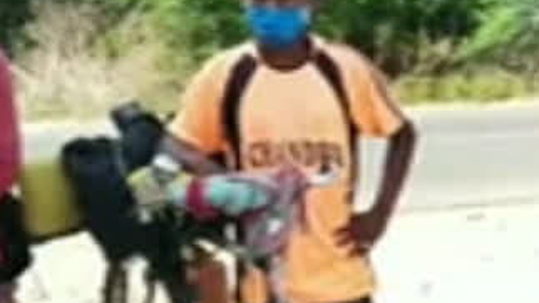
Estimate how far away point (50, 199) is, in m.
5.352
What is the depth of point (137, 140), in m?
5.371
